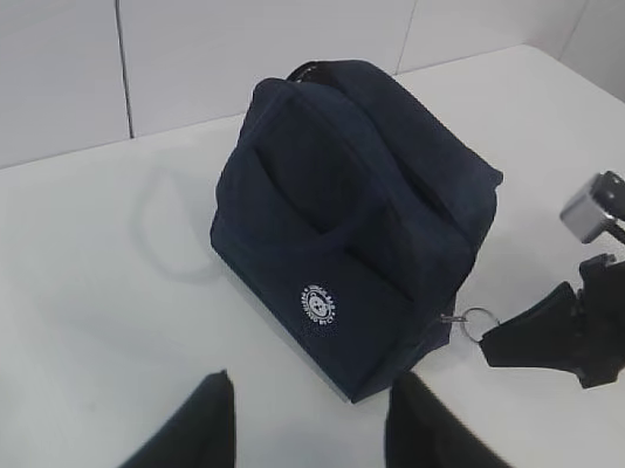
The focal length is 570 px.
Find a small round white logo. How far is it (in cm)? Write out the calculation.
Pixel: (317, 303)
Endpoints: (304, 288), (332, 321)
Apparent size = √((332 − 304)² + (321 − 288)²) = 43 px
True size ≈ 3.2 cm
Depth = focal length × true size ÷ apparent size = 570 × 3.2 ÷ 43 = 42.4 cm
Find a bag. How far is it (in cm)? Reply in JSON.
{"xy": [356, 207], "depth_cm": 36.7}
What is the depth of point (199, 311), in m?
0.500
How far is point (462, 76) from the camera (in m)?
0.831
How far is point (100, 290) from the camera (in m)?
0.499
